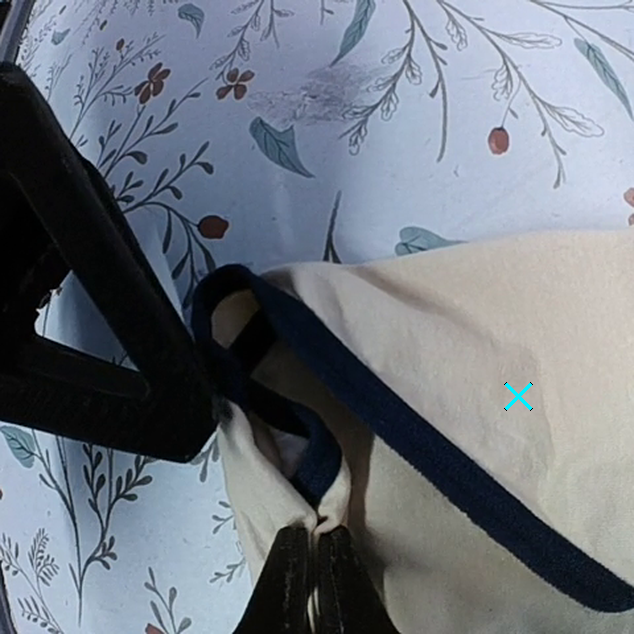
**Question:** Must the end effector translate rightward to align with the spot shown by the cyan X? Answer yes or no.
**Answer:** yes

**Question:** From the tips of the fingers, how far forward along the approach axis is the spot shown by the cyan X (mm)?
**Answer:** approximately 8 mm

